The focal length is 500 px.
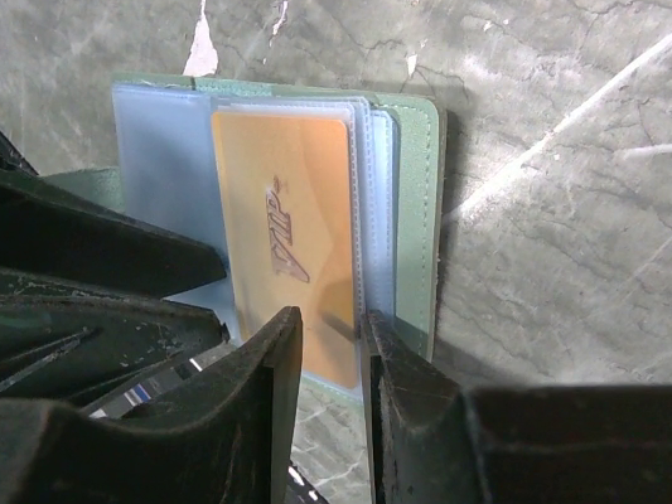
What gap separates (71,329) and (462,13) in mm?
134

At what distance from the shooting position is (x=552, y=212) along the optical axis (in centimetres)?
11.2

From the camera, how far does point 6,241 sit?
16.7 centimetres

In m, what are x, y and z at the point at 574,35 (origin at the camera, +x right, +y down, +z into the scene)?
(0.049, -0.045, 0.100)

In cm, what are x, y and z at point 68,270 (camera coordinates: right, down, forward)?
(-9.5, 0.6, 17.7)

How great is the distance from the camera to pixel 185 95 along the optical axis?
174mm

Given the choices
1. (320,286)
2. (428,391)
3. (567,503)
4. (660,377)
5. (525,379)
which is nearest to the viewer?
(567,503)

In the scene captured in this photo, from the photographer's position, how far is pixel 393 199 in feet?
0.422

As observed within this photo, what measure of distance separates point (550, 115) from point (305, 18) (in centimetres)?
7.6

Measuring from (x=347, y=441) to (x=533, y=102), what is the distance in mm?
132

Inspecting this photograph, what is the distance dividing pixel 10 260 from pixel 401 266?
0.133 meters

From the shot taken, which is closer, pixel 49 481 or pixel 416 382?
pixel 49 481

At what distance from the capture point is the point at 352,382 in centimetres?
15.9

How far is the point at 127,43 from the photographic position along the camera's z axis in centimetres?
20.4

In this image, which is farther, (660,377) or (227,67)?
(227,67)

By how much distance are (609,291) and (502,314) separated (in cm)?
2.7

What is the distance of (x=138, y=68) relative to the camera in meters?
0.204

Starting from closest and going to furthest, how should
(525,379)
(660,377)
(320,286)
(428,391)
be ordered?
(428,391) → (660,377) → (525,379) → (320,286)

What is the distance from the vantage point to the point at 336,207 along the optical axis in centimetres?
13.9

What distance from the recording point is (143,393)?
28.1 centimetres

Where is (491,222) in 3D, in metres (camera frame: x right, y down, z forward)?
(0.039, -0.007, 0.123)

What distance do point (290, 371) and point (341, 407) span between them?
0.049 m

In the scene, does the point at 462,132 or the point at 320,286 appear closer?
the point at 462,132
